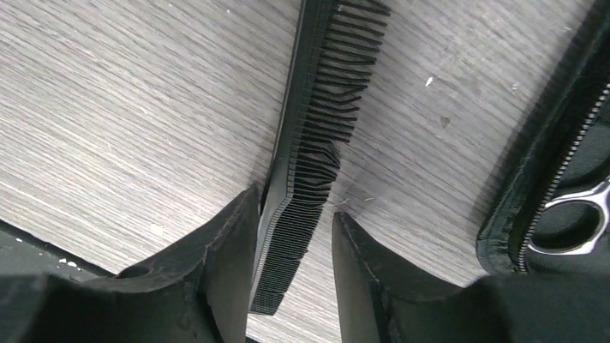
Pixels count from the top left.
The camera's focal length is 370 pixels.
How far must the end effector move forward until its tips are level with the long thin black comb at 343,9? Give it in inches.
0.8 inches
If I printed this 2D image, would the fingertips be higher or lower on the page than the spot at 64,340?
higher
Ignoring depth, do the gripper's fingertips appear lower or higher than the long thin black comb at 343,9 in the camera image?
lower
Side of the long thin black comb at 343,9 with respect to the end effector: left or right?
right
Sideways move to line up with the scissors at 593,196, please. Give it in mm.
right by 95 millimetres
